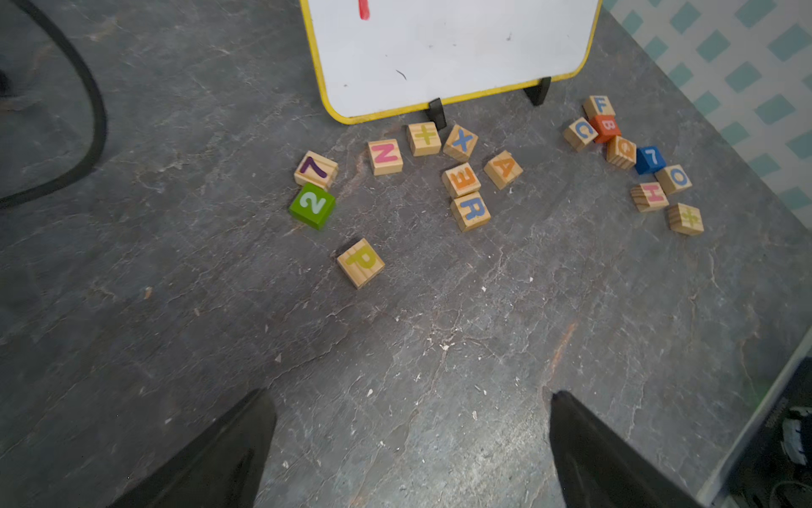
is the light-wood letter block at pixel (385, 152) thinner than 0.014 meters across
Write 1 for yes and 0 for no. 0
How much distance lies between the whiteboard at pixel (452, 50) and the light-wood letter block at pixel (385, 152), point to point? 0.12 meters
